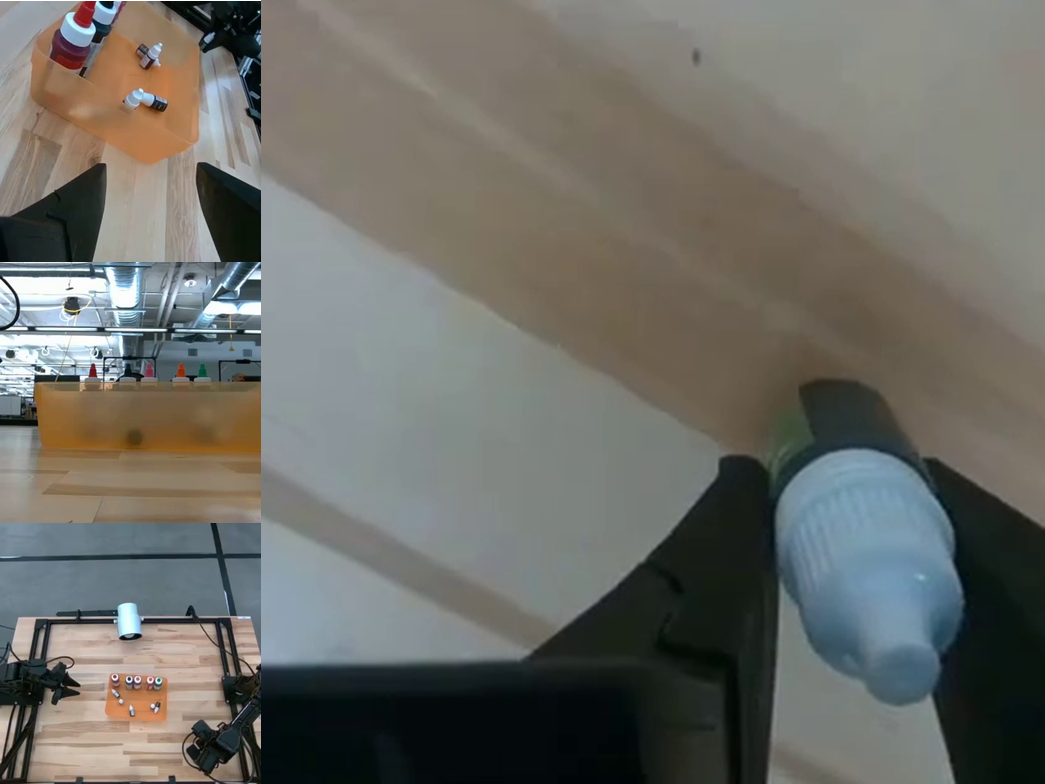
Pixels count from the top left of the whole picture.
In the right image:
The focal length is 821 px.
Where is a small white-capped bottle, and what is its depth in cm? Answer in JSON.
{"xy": [867, 556], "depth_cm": 7.7}
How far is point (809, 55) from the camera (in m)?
0.106
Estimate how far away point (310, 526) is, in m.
0.118
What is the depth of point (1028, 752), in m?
0.067
